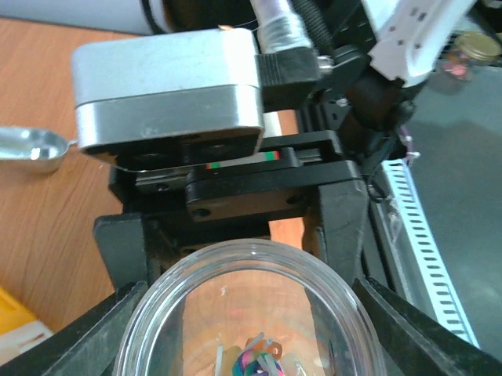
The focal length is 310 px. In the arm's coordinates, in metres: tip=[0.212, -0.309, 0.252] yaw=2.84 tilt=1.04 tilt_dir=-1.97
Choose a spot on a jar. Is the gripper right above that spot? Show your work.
Jar: at (236, 290)
Spot straight below the gripper: (248, 303)
Gap right in the picture ≈ -0.004 m
Gap up in the picture ≈ 0.004 m
Picture right, in the arm's axes = (cos(yaw), sin(yaw)) = (cos(2.84), sin(2.84)) = (-0.955, 0.297)
Picture up, in the arm's axes = (-sin(yaw), cos(yaw)) = (-0.297, -0.955)
Move = gap right × picture right + gap up × picture up = -0.004 × (-0.955, 0.297) + 0.004 × (-0.297, -0.955) = (0.003, -0.005) m
New position = tip + move = (0.212, -0.309) + (0.003, -0.005) = (0.215, -0.314) m
Length of the move = √(0.003² + (-0.005)²) = 0.006 m
Lined up (within 0.02 m)? 0.006 < 0.02, so yes
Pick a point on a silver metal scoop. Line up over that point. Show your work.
Silver metal scoop: at (35, 149)
Spot straight below the gripper: (248, 303)
Gap right in the picture ≈ -0.227 m
Gap up in the picture ≈ 0.224 m
Picture right, in the arm's axes = (cos(yaw), sin(yaw)) = (cos(2.84), sin(2.84)) = (-0.955, 0.297)
Picture up, in the arm's axes = (-sin(yaw), cos(yaw)) = (-0.297, -0.955)
Move = gap right × picture right + gap up × picture up = -0.227 × (-0.955, 0.297) + 0.224 × (-0.297, -0.955) = (0.150, -0.281) m
New position = tip + move = (0.212, -0.309) + (0.150, -0.281) = (0.362, -0.590) m
Length of the move = √(0.150² + (-0.281)²) = 0.319 m
Lined up before moving (within 0.02 m)? 0.319 ≥ 0.02, so no
